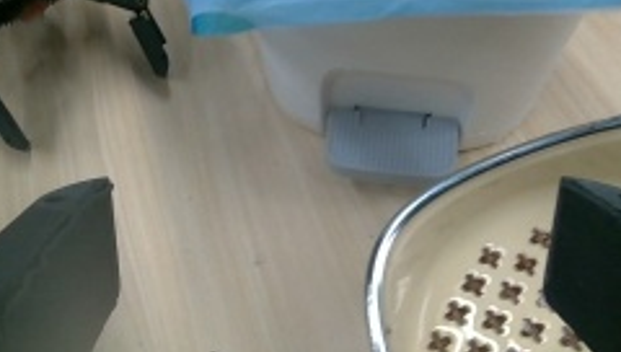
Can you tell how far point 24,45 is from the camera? I'd say 0.38 m.
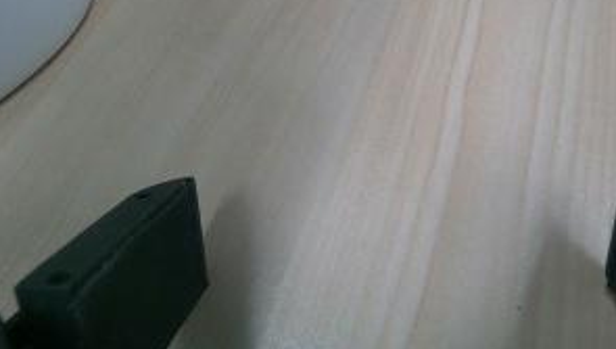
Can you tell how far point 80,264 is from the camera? I'd say 0.06 m.
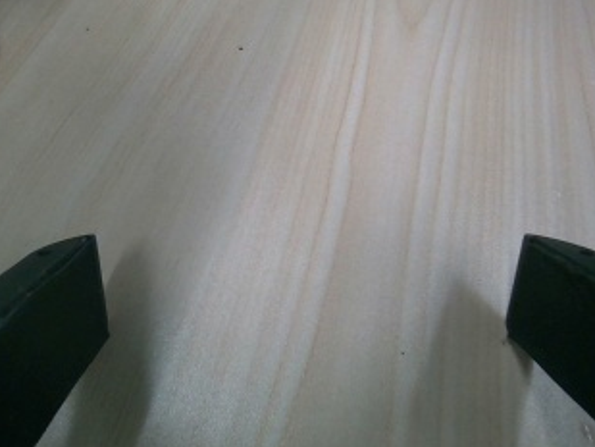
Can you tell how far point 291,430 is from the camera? I'd say 0.09 m.
